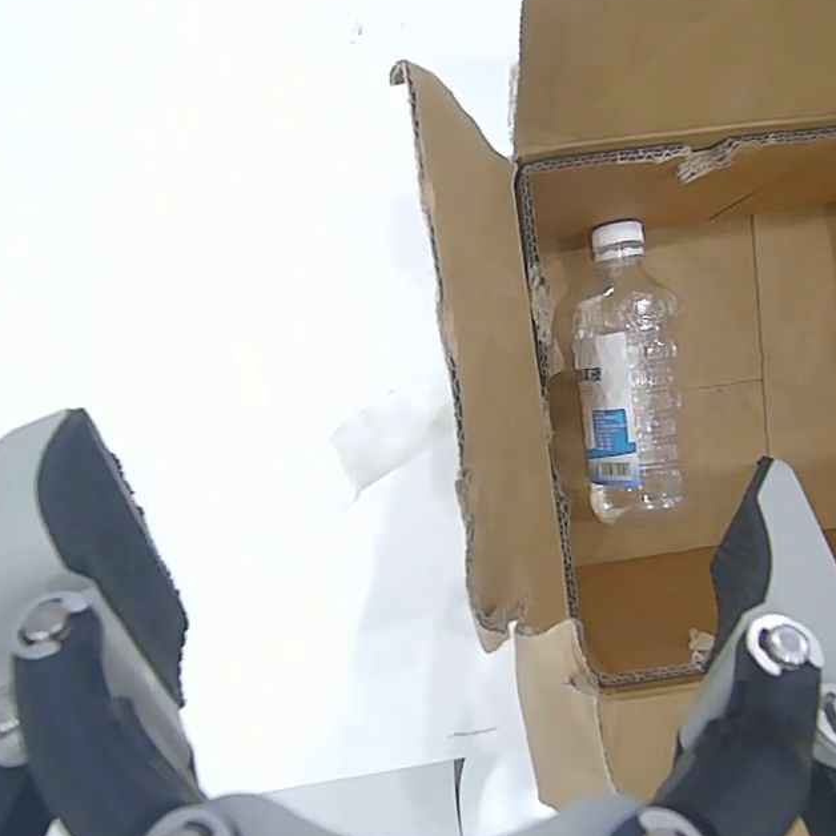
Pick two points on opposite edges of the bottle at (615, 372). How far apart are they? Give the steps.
True span ~ 5.7 cm
Endpoints: (576, 373), (673, 371)
Apparent span = sqrt((673 - 576)**2 + (373 - 371)**2) = 97 px
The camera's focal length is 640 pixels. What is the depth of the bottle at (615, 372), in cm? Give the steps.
Distance from the camera = focal length * true span / apparent span = 640 * 5.7 / 97 = 37.6 cm
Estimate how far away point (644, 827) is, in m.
0.063
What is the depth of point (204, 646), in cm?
44.1
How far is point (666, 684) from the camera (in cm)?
28.6
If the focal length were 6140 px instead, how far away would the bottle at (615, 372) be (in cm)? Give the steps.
Distance from the camera = focal length * true span / apparent span = 6140 * 5.7 / 97 = 360.8 cm
